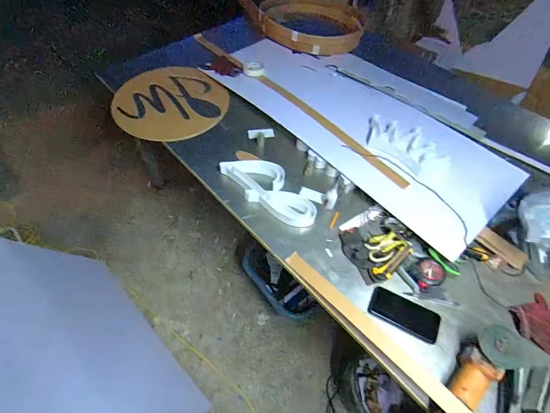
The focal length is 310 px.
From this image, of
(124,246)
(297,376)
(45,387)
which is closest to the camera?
(45,387)

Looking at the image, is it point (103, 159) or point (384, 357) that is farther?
point (103, 159)

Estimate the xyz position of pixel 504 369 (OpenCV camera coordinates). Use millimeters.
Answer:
(478, 339, 664)

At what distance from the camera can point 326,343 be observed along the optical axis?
137.0 centimetres

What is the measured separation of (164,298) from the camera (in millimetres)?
1511

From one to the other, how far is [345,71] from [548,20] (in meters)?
1.117

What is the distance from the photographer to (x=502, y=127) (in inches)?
63.31

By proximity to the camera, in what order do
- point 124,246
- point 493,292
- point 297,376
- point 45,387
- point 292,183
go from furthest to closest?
point 124,246
point 297,376
point 292,183
point 493,292
point 45,387

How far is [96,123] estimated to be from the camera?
1.585 metres

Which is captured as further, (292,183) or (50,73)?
(50,73)

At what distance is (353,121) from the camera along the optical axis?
1.229 meters

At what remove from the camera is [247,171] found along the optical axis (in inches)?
38.66

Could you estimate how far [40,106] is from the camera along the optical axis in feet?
4.747

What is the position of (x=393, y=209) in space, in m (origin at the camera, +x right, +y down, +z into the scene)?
(0.359, 0.009, 0.952)

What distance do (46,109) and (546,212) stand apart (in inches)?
76.74

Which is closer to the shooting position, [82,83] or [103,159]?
[82,83]

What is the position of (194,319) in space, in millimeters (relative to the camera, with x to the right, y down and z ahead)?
(-380, 533, 1448)

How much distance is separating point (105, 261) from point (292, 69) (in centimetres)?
134.2

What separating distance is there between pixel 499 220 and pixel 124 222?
1.670 m

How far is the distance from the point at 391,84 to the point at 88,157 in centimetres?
153.3

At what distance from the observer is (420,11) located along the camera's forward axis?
186.1 centimetres

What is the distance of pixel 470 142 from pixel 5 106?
192.2 centimetres

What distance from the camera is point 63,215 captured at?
1.626 meters
